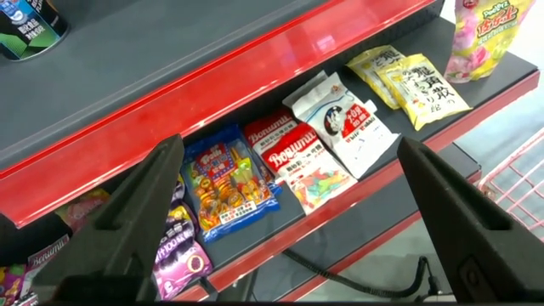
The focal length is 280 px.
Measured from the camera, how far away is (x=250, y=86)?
8.50 inches

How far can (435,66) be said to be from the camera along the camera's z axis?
0.66 meters

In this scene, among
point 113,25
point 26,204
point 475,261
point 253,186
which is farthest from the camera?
point 253,186

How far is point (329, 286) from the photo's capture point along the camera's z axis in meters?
0.91

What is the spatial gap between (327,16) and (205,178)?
0.45 metres

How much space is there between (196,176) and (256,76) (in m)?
0.43

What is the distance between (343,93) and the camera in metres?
0.62

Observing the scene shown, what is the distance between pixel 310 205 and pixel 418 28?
58.8cm

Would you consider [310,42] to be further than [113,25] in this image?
No

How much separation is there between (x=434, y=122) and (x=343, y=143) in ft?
0.69

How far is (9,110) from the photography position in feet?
0.72

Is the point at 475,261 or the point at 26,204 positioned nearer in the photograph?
the point at 475,261

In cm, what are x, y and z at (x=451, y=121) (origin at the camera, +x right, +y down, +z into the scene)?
(39.0, -8.8, 59.5)

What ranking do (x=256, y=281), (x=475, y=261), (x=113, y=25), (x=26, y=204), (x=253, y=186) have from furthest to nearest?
(x=256, y=281)
(x=253, y=186)
(x=113, y=25)
(x=26, y=204)
(x=475, y=261)

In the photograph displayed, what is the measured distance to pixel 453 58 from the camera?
60.3 centimetres

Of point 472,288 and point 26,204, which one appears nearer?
point 472,288

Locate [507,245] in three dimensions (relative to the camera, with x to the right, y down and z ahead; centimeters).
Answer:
(6.3, 2.2, 7.4)

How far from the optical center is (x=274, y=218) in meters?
0.56

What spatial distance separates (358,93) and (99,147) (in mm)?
600

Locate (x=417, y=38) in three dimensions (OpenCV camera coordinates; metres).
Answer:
(0.387, -0.327, 0.726)

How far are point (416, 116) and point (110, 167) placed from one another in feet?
1.94

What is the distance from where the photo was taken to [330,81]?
63.6 centimetres

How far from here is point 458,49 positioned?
0.58m
